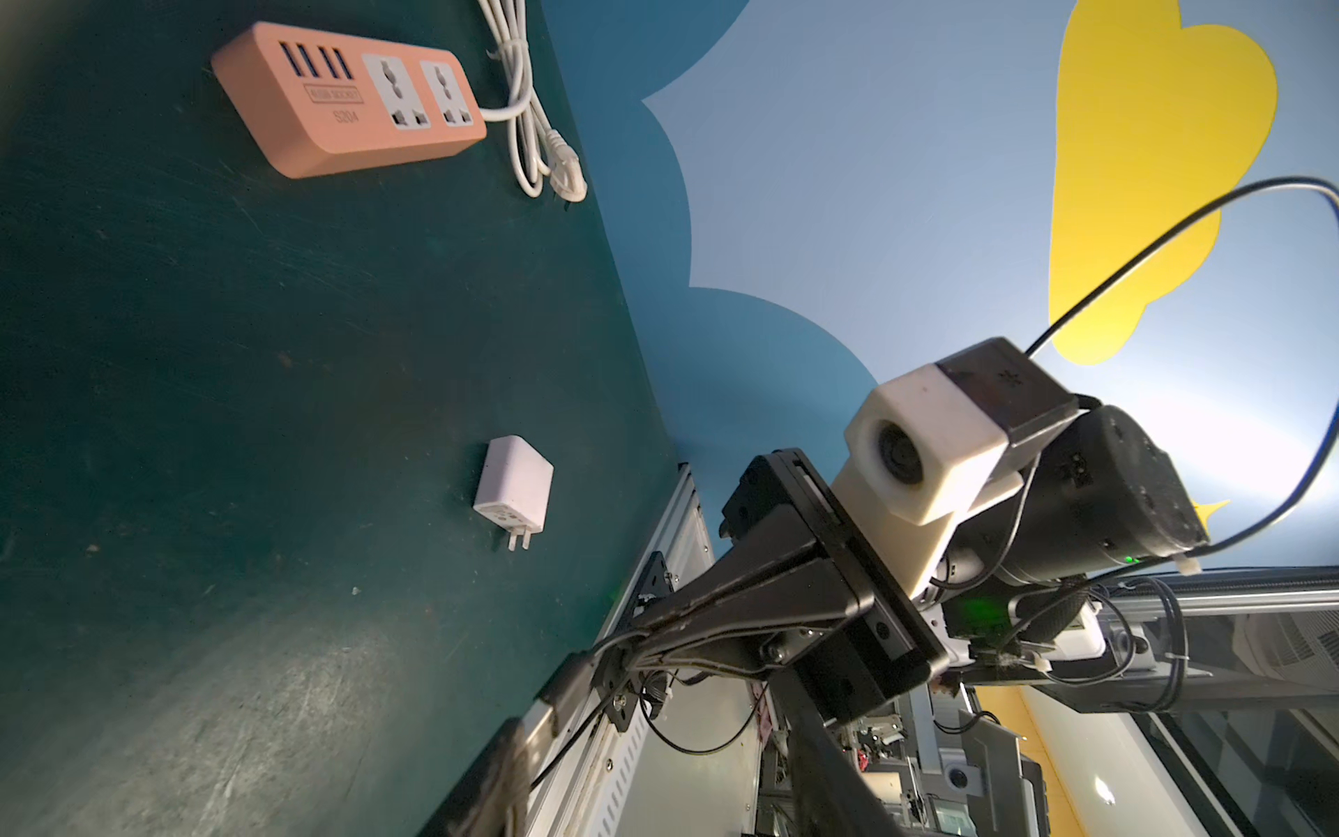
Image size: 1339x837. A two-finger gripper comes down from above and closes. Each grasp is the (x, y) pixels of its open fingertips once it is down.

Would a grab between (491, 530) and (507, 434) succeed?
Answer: Yes

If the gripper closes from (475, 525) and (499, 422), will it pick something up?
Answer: Yes

